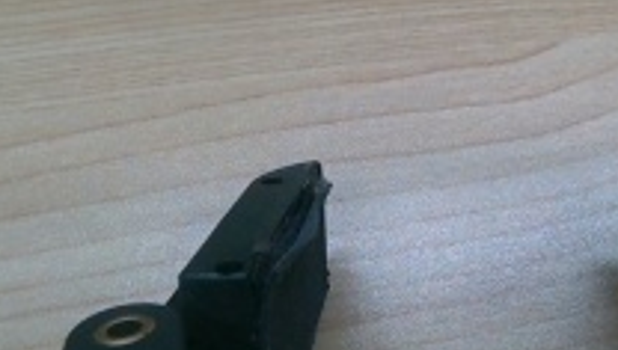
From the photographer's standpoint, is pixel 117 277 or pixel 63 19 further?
pixel 63 19

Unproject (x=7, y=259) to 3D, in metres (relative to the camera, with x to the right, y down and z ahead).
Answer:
(-0.051, 0.015, 0.123)

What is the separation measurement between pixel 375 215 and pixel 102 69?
6.6 centimetres

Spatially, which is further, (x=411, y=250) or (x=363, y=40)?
(x=363, y=40)

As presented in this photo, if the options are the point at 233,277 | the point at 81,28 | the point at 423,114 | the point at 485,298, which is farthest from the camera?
the point at 81,28

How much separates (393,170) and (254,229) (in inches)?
1.83

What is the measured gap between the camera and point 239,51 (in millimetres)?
139

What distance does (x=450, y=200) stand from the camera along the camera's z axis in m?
0.115

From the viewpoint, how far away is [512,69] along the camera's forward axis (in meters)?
0.127

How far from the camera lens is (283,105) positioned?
0.131 meters

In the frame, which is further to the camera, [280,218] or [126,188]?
[126,188]

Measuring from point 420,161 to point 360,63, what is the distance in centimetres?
2.6

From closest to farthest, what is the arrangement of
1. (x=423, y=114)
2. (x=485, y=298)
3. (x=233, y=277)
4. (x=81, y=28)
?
(x=233, y=277)
(x=485, y=298)
(x=423, y=114)
(x=81, y=28)

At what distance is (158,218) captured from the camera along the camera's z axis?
12.2cm

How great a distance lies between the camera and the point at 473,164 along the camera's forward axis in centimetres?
11.7

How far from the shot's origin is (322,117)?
0.128 meters

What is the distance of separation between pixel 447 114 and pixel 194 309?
0.070 metres

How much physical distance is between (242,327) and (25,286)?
0.064 m

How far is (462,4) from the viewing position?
13.8cm

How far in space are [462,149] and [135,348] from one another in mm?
73

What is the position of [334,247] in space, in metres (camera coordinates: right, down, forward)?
(0.005, 0.013, 0.114)

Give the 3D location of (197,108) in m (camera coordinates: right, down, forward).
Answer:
(-0.021, -0.013, 0.133)

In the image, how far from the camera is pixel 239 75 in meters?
0.136
